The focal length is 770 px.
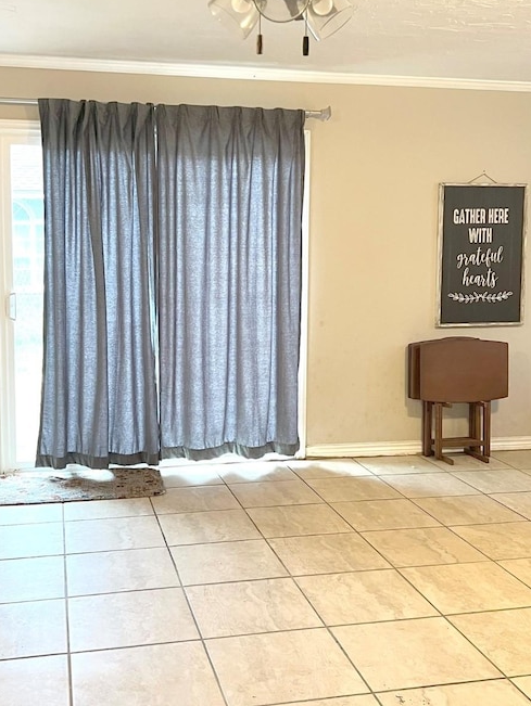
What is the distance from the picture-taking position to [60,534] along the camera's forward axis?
3.38m

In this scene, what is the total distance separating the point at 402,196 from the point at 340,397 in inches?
48.9

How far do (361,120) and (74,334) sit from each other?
6.69 ft

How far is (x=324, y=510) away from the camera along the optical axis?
3.73 metres

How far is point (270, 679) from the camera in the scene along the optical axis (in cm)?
231

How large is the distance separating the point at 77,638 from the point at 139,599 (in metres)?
0.31

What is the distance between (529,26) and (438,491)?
2.28 m

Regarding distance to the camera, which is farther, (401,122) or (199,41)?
(401,122)

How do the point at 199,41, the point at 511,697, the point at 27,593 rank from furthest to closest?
the point at 199,41, the point at 27,593, the point at 511,697

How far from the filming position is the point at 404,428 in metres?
4.73

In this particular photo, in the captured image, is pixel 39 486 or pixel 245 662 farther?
pixel 39 486

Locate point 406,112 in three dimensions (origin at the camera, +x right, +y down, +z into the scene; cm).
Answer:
(83, -141, 446)

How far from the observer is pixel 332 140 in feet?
14.4

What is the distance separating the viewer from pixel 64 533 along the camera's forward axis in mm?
3388

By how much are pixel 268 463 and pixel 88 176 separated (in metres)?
1.90

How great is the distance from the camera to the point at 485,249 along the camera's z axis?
4.68 metres

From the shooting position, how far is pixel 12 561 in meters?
3.09

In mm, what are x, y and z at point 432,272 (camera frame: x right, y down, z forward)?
(1004, -485, 4634)

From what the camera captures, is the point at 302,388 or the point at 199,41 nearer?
the point at 199,41

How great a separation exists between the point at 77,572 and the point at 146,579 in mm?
285

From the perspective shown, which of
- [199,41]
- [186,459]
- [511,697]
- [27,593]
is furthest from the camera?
[186,459]

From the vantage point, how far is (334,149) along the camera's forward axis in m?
4.39

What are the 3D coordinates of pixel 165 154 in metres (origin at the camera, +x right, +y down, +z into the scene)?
(-0.53, -1.05, 4.00)
